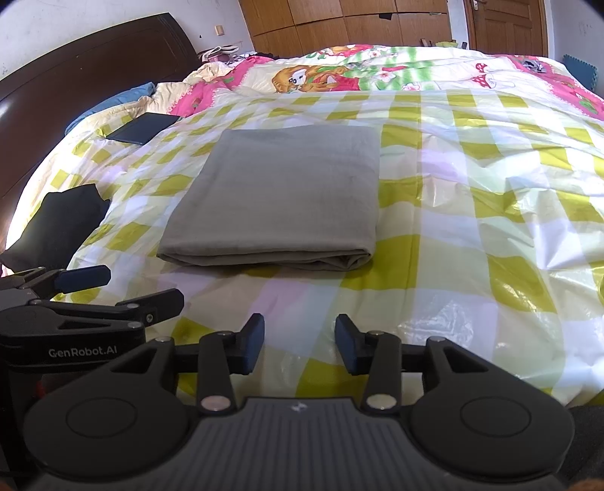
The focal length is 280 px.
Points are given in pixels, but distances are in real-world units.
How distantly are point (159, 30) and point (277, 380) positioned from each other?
5.676 ft

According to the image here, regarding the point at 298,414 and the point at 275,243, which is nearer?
the point at 298,414

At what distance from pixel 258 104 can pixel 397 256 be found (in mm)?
531

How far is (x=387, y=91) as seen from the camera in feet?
1.731

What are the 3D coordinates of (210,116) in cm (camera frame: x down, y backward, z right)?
(-35.8, -65.1, -22.7)

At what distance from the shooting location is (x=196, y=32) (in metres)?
1.395

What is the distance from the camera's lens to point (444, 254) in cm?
18.9

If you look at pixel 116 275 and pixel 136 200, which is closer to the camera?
pixel 116 275

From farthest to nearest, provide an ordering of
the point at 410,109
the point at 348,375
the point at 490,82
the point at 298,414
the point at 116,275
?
the point at 490,82
the point at 410,109
the point at 116,275
the point at 348,375
the point at 298,414

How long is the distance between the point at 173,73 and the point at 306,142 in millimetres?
1356

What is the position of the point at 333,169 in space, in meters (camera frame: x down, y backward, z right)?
(-0.086, -0.279, 0.037)

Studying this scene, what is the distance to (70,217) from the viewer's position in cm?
40.7

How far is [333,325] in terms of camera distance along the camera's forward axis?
0.172 meters

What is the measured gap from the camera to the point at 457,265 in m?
0.180

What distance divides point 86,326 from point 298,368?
0.118m

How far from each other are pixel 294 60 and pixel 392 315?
123.2 cm

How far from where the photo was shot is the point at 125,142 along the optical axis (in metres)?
0.673

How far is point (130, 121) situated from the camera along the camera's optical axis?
76.6cm

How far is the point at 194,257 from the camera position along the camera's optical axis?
0.791 feet

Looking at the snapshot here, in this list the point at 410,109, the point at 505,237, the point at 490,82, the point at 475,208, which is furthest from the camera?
the point at 490,82

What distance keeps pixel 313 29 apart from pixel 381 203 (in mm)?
2339

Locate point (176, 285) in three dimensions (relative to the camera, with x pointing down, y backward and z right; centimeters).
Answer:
(2.8, -23.7, -10.9)

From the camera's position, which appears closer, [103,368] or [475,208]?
[103,368]
